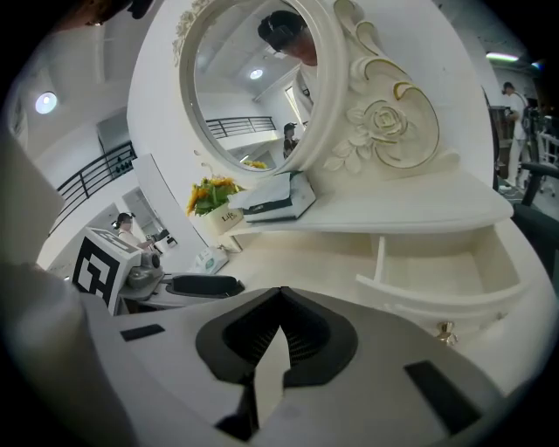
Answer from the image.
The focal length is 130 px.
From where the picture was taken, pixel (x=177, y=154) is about 24 in away.
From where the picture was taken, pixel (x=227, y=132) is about 148 in away.
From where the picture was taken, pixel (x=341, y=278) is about 7 in away.
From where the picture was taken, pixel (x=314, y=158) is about 9 in away.
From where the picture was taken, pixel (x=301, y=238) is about 13 in away.
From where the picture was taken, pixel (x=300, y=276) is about 9 in away.
